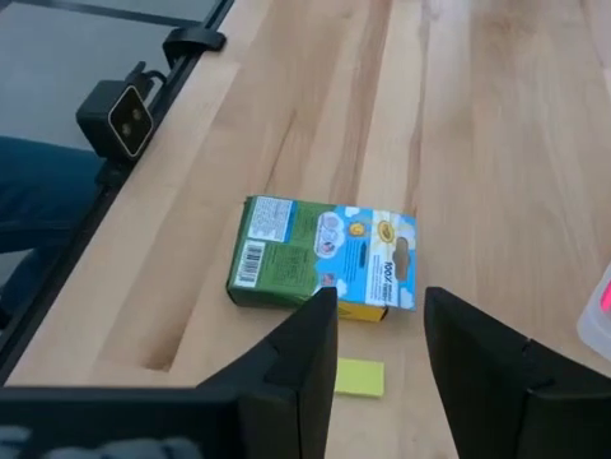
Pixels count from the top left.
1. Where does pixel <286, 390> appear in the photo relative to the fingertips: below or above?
Below
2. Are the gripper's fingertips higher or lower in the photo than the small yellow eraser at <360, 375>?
Higher
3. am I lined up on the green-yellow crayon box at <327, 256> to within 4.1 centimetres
No
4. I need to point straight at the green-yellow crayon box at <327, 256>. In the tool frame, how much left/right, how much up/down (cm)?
1.9 centimetres to the left, 5.2 centimetres down
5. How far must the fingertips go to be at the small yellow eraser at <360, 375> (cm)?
15.5 centimetres
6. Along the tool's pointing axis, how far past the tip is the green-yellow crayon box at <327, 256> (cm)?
14.7 centimetres
